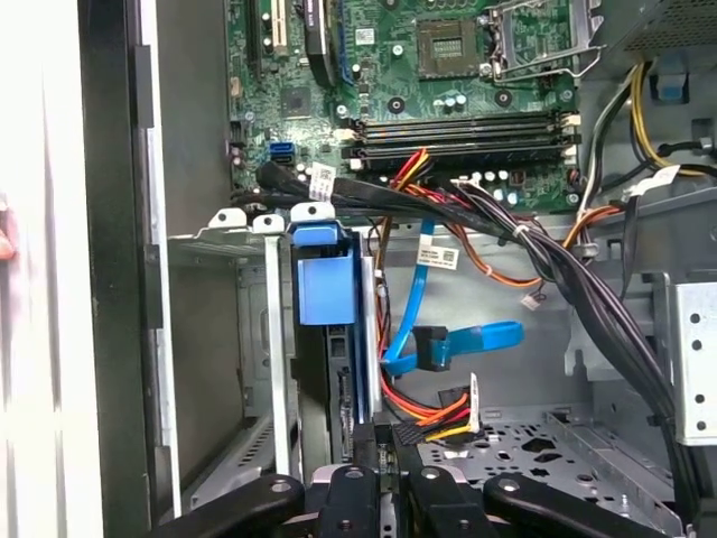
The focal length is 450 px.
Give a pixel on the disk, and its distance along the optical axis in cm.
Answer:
[327,286], 17.4 cm

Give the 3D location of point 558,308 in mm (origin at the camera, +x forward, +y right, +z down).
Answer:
(321, 147, 25)

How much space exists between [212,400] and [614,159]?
0.313 m

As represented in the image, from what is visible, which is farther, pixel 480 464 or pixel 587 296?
pixel 480 464

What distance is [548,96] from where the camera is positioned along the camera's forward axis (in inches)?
12.10

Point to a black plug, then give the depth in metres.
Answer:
(411, 430), 0.153 metres

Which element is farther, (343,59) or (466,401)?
(343,59)

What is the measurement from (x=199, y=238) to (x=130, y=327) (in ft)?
0.145

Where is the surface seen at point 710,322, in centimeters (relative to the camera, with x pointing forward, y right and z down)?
(16.3, 13.2, 1.8)

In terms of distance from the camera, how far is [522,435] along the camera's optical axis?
293 mm

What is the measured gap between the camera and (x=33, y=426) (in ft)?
1.138

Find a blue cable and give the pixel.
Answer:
[476,334]

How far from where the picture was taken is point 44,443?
346 millimetres

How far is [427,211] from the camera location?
9.81 inches

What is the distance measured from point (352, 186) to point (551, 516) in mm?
180

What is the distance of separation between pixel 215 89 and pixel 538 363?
294 mm

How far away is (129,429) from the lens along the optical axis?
161 millimetres

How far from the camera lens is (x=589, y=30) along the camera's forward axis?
0.282 m

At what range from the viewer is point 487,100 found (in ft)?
1.018
